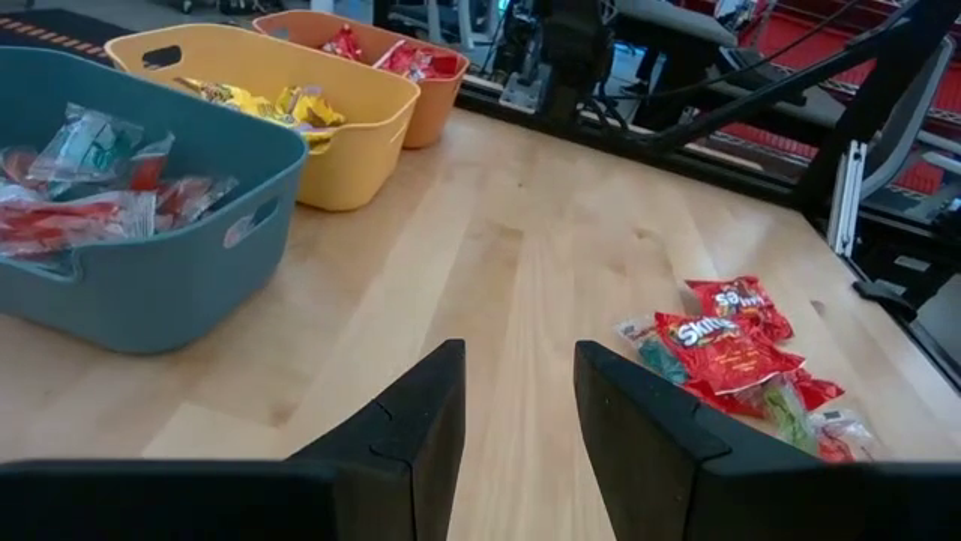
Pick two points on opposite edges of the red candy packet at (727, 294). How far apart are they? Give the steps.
Real size ≈ 7.7 cm
Edge pixels: (693, 281), (783, 316)
Apparent size = √((783 − 693)² + (316 − 281)²) = 97 px
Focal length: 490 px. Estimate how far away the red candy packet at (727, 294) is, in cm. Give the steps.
Depth = focal length × real size ÷ apparent size = 490 × 7.7 ÷ 97 = 38.9 cm
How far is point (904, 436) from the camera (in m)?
0.333
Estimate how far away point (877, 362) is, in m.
0.404
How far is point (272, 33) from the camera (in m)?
0.501
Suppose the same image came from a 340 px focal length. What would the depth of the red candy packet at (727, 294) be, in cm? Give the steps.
Depth = focal length × real size ÷ apparent size = 340 × 7.7 ÷ 97 = 27.0 cm
